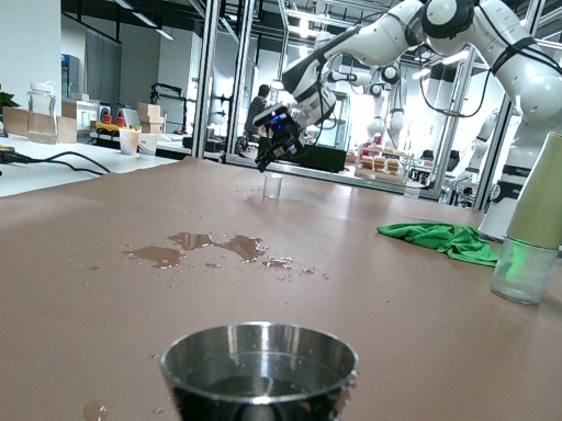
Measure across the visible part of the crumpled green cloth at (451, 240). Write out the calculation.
True span ≈ 23.1 cm
Endpoints: (384, 226), (493, 250)
Apparent span = √((493 − 384)² + (250 − 226)²) = 112 px
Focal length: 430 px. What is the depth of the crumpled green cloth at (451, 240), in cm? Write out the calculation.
Distance = focal length × true span / apparent span = 430 × 23.1 / 112 = 88.7 cm
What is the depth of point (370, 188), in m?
2.324
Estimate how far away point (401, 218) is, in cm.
115.5
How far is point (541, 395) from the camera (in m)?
0.355
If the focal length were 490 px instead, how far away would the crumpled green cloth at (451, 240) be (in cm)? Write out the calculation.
Distance = focal length × true span / apparent span = 490 × 23.1 / 112 = 101.1 cm
